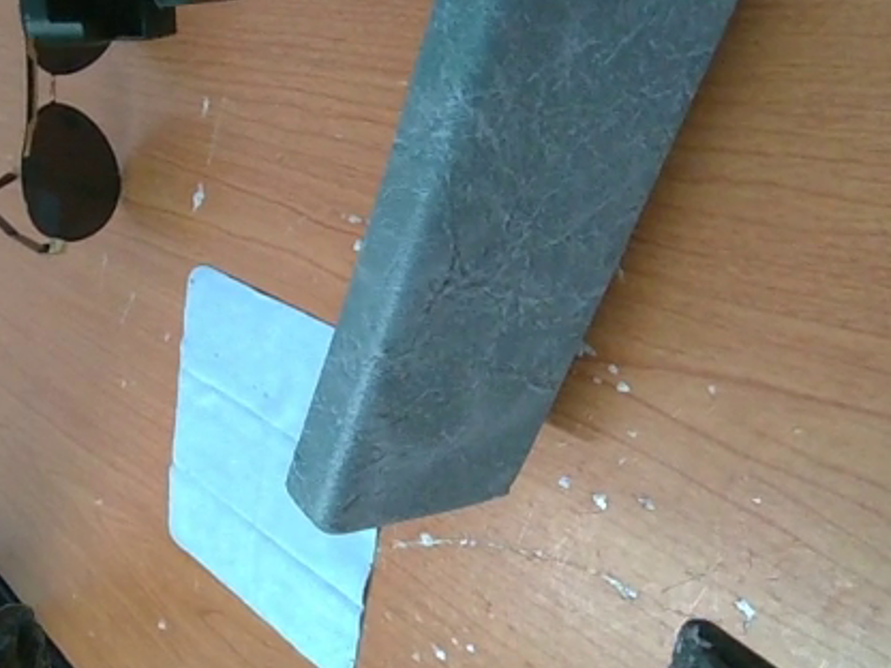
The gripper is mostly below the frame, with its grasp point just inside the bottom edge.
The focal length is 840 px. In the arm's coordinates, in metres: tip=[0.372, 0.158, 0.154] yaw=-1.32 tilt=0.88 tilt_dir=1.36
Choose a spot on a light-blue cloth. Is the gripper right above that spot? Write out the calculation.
Light-blue cloth: pixel (253, 354)
Where the gripper would land: (818, 442)
Offset right in the picture: about -0.215 m
Offset up in the picture: about 0.002 m
Picture right, in the arm's axes = (cos(yaw), sin(yaw)) = (cos(-1.32), sin(-1.32)) = (0.248, -0.969)
Picture up, in the arm's axes = (-sin(yaw), cos(yaw)) = (0.969, 0.248)
Move = offset right * picture right + offset up * picture up = -0.215 * (0.248, -0.969) + 0.002 * (0.969, 0.248) = (-0.051, 0.209) m
New position = tip + move = (0.372, 0.158) + (-0.051, 0.209) = (0.321, 0.367) m
Length of the move = sqrt((-0.051)^2 + 0.209^2) = 0.215 m
Lined up (within 0.02 m)? 0.215 >= 0.02, so no
